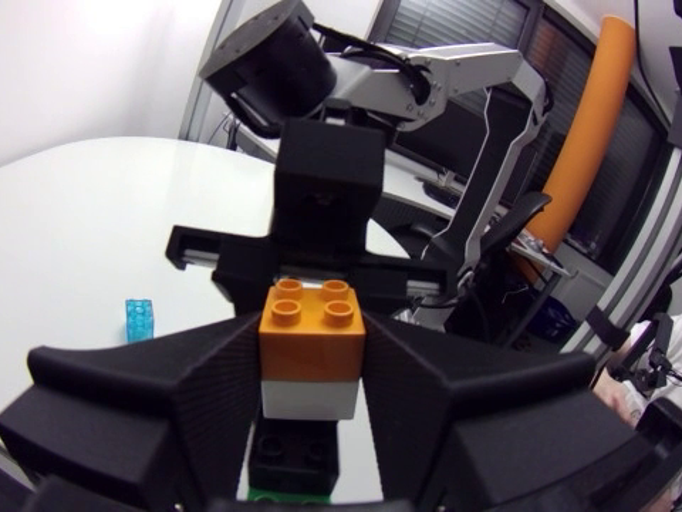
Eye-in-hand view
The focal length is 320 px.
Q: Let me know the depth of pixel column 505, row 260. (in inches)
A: Approximately 70.1 inches.
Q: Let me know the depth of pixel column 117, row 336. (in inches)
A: Approximately 11.5 inches.
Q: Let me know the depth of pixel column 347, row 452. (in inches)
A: Approximately 12.0 inches.
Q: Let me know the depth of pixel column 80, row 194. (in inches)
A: Approximately 17.7 inches.
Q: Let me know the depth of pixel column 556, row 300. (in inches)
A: Approximately 96.3 inches.
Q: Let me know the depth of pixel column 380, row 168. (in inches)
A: Approximately 4.7 inches.
